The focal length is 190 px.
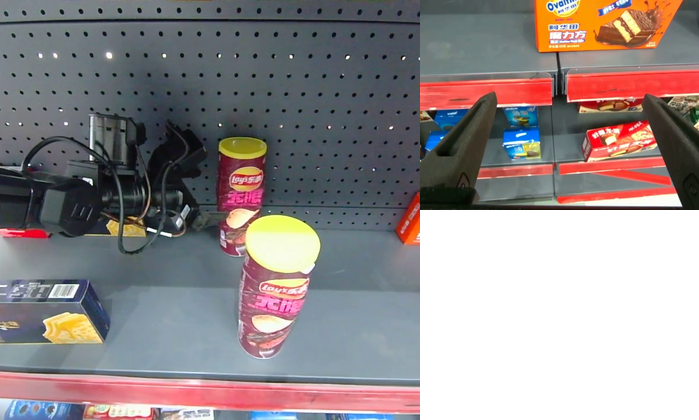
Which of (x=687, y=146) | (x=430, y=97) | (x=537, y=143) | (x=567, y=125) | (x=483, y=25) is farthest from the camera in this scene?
(x=567, y=125)

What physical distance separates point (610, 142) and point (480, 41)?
1.342ft

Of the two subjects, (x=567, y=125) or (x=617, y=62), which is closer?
(x=617, y=62)

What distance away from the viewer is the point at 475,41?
0.296 metres

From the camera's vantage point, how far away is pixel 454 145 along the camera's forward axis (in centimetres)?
8.0

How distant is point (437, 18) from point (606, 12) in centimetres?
28.4

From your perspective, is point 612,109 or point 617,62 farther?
point 612,109

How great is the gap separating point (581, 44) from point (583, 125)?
429 millimetres

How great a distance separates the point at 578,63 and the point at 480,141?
20.7 centimetres

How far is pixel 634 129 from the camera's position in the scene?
1.799 ft

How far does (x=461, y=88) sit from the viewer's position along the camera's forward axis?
10.24 inches

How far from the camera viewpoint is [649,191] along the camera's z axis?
0.947 meters

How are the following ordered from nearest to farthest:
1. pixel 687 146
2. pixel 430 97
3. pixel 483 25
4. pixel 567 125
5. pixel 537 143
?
pixel 687 146
pixel 430 97
pixel 483 25
pixel 537 143
pixel 567 125

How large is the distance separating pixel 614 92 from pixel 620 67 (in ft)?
0.116

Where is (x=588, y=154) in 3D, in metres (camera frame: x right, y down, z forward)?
(0.085, 0.146, 0.564)

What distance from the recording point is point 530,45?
302mm

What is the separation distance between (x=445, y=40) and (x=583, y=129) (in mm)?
490

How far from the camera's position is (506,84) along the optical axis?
0.267m

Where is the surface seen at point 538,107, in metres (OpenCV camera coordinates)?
(-0.077, 0.010, 0.702)

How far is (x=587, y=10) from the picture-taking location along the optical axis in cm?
23.3

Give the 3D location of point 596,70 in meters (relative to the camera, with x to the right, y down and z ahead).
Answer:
(0.054, -0.049, 0.274)

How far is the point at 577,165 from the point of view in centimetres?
60.0

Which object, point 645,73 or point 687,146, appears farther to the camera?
point 645,73
